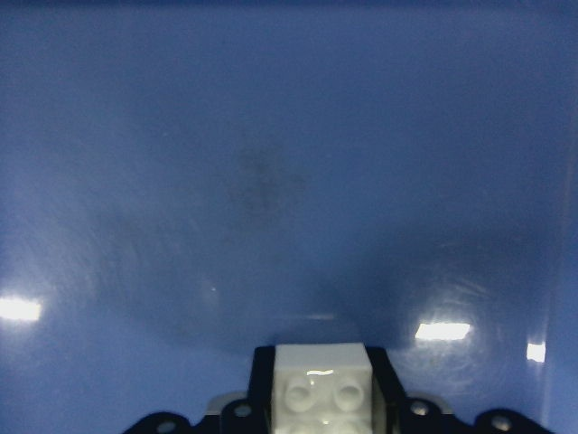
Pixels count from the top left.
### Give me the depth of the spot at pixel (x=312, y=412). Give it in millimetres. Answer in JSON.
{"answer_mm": 143}

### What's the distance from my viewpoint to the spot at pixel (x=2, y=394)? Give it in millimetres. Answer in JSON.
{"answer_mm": 166}

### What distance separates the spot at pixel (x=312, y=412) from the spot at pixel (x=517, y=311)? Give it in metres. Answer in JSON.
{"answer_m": 0.085}

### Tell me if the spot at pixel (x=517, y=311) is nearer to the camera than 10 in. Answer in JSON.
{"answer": true}

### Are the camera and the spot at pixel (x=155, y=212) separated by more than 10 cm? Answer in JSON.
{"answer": true}

